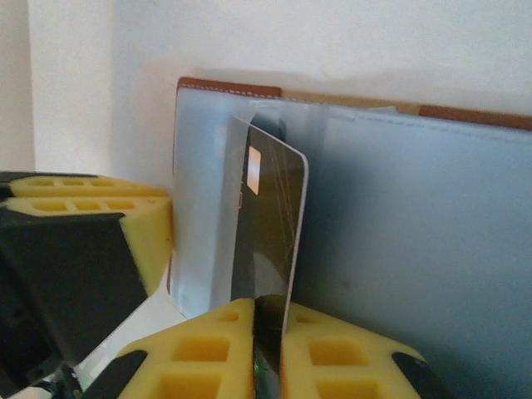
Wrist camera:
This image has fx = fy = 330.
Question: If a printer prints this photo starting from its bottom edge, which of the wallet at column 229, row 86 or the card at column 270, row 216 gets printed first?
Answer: the card

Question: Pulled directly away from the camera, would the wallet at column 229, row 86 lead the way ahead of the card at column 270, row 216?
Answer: yes

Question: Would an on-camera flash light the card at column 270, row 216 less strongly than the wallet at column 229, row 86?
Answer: no

